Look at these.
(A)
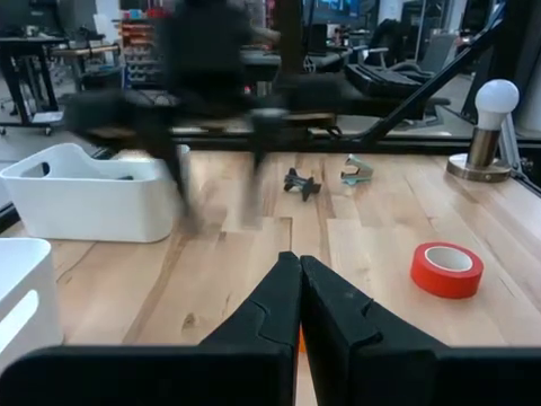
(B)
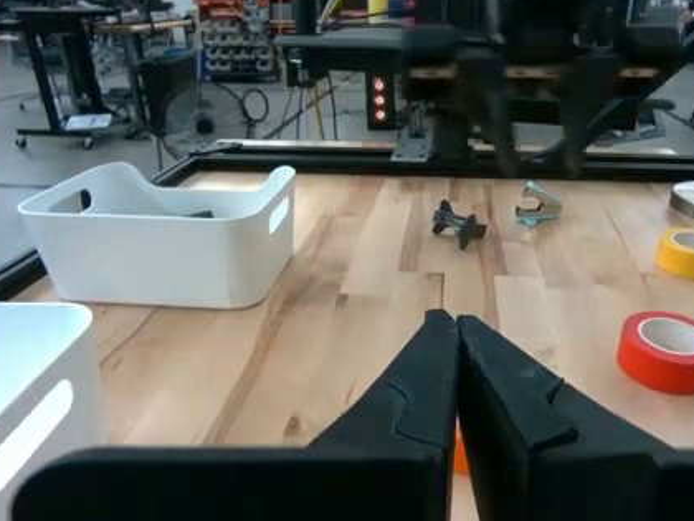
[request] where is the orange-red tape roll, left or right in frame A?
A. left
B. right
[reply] B. right
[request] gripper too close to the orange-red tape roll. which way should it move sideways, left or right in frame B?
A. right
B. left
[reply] B. left
